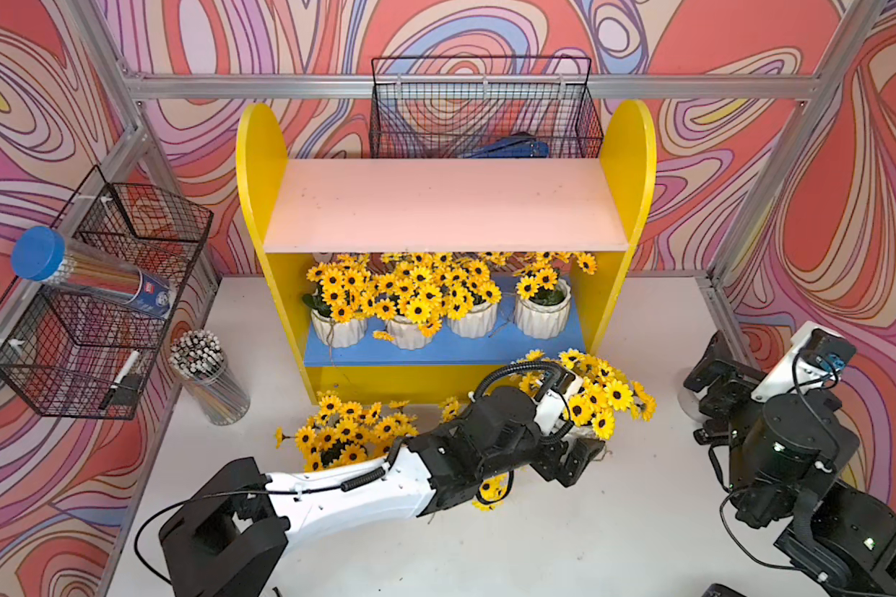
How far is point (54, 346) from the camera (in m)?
0.716
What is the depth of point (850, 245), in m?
0.862
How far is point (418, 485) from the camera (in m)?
0.553
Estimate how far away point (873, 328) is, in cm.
81.6
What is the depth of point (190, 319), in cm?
117.7
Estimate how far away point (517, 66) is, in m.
0.920
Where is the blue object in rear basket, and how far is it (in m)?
(521, 146), 0.904 m
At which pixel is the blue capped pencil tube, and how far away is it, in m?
(41, 253), 0.634 m
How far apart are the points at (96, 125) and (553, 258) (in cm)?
76.9
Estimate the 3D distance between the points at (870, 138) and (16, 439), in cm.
131.3
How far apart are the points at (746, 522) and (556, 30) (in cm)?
77.7
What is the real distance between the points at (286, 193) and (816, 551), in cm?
73.7
